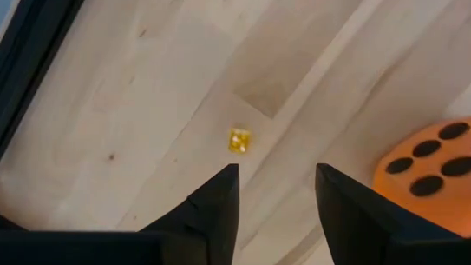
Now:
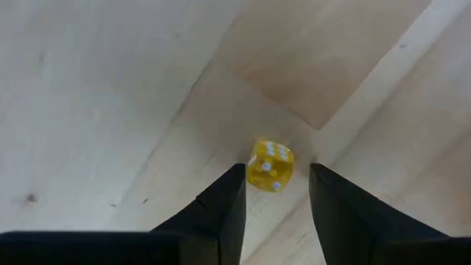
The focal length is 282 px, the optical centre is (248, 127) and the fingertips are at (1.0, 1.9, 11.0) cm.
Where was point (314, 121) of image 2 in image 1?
[269, 113]
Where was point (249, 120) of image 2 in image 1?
[232, 113]
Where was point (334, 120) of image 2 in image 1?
[280, 113]
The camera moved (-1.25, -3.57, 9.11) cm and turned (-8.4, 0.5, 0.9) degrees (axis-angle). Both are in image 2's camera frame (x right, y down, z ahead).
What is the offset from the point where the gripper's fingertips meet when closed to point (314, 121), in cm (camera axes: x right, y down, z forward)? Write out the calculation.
Match in image 1: (269, 113)
Lens distortion: small
With the camera's turn undone = (269, 113) rotated by (8.4, -0.5, -0.9) degrees = (266, 71)
Shift in y = 71 − 121 = -50 px
Pixels from centre = 71 − 127 = -56 px
Depth = (focal length × move down − pixels from centre × move ahead) / shift = (282 × (-3.57) − (-56) × 9.11) / (-50) = (-1006.74 − (-510.16)) / (-50) = -496.58 / (-50) = 9.9 cm
Right of the camera = (x − centre x) × depth / focal length = (314 − 248) × 9.9 / 282 = 2.3 cm
Down from the camera = (y − centre y) × depth / focal length = (121 − 127) × 9.9 / 282 = -0.2 cm
Offset = (right, down, depth) − fingertips = (2.3, -0.2, 9.9) − (1.0, 1.9, 11.0) = (1.3, -2.1, -1.1) cm
Between the fingers? no
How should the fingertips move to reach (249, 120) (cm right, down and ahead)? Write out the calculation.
Match in image 1: (232, 113)
Lens distortion: small
With the camera's turn undone = (232, 113) rotated by (8.4, -0.5, -0.9) degrees = (229, 71)
Shift in y = 71 − 120 = -49 px
Pixels from centre = 71 − 127 = -56 px
Depth = (focal length × move down − pixels from centre × move ahead) / shift = (282 × (-3.57) − (-56) × 9.11) / (-49) = (-1006.74 − (-510.16)) / (-49) = -496.58 / (-49) = 10.1 cm
Right of the camera = (x − centre x) × depth / focal length = (249 − 248) × 10.1 / 282 = 0.0 cm
Down from the camera = (y − centre y) × depth / focal length = (120 − 127) × 10.1 / 282 = -0.3 cm
Offset = (right, down, depth) − fingertips = (0.0, -0.3, 10.1) − (1.0, 1.9, 11.0) = (-1.0, -2.2, -0.9) cm
Between the fingers? no
